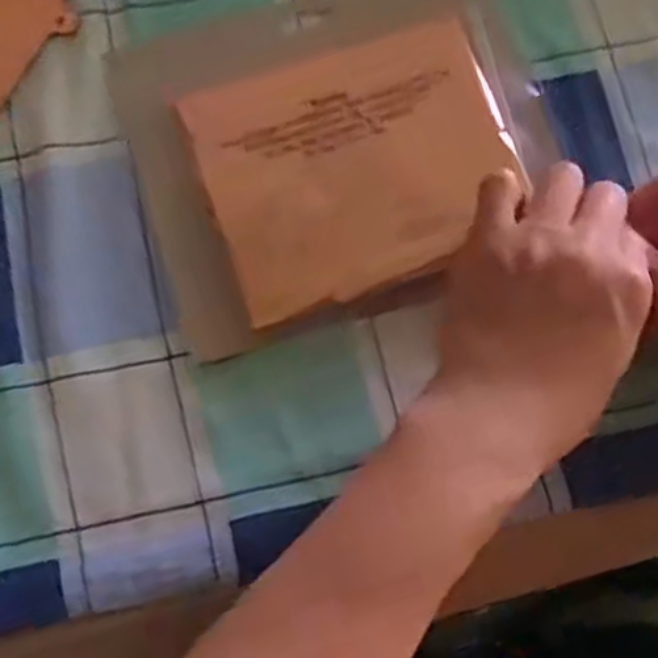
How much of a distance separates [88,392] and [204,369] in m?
0.051

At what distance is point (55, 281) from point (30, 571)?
0.128 metres

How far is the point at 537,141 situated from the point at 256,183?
133mm

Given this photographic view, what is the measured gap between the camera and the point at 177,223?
39.2cm

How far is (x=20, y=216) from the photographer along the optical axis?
396 mm

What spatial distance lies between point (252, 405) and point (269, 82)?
0.518 ft

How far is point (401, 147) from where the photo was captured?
39.0cm

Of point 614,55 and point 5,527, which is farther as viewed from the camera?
point 614,55

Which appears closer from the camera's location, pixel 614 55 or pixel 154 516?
pixel 154 516

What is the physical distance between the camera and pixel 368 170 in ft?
1.276

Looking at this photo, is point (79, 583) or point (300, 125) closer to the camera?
point (79, 583)

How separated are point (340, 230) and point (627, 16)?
18.7 cm

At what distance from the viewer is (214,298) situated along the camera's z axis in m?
0.381

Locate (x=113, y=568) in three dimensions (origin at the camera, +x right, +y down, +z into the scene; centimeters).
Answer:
(-9.2, 10.2, 36.1)

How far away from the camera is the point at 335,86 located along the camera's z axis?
407mm

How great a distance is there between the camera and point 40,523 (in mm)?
364

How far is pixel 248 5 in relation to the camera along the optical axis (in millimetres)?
424

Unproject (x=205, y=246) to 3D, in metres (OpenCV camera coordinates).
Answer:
(-0.056, -0.038, 0.387)

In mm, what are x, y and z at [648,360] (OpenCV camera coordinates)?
(134, 13, 345)

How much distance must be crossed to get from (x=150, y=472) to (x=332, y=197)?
0.485 ft

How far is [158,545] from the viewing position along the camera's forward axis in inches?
14.33
